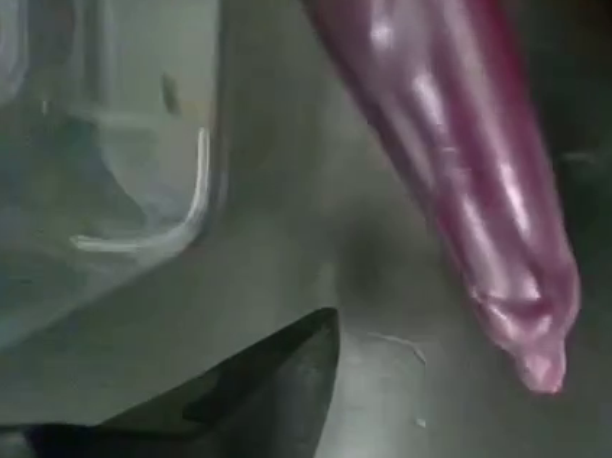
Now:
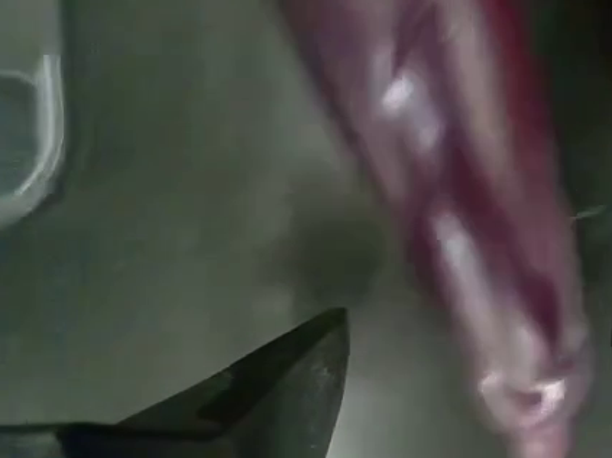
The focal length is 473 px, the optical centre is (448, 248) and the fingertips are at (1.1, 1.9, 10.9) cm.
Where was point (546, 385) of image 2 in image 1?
[540, 304]
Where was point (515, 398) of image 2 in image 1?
[515, 311]
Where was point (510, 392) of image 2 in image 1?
[511, 306]
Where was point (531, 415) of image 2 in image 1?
[530, 331]
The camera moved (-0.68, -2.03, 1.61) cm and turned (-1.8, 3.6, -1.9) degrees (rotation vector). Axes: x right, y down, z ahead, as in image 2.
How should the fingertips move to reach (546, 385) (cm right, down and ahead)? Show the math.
In image 1: (540, 304)
Lens distortion: small
With the camera's turn undone = (540, 304) rotated by (1.8, -3.6, 1.9) degrees = (508, 291)
Disparity in y = 291 - 385 = -94 px
Pixels from centre = 291 - 248 = 43 px
Depth = (focal length * move down - pixels from centre * move ahead) / disparity = (473 * (-2.03) - 43 * 1.61) / (-94) = (-960.19 - 69.23) / (-94) = -1029.42 / (-94) = 11.0 cm
Right of the camera = (x - centre x) * depth / focal length = (546 - 448) * 11.0 / 473 = 2.3 cm
Down from the camera = (y - centre y) * depth / focal length = (385 - 248) * 11.0 / 473 = 3.2 cm
From the fingertips = (right, down, depth) - fingertips = (2.3, 3.2, 11.0) - (1.1, 1.9, 10.9) = (1.2, 1.3, 0.1) cm
Between the fingers? maybe
